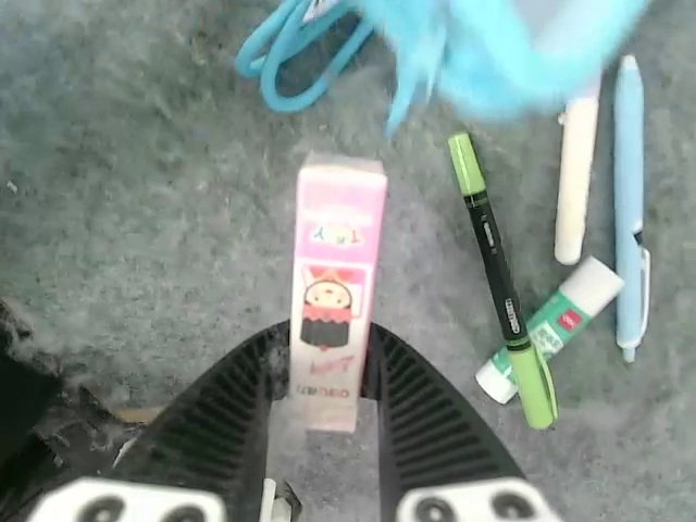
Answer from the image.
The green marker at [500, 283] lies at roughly 219mm from the camera.
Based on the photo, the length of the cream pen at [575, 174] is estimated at 74mm.
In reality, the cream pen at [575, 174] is 13mm wide.
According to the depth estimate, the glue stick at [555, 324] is 229mm from the camera.
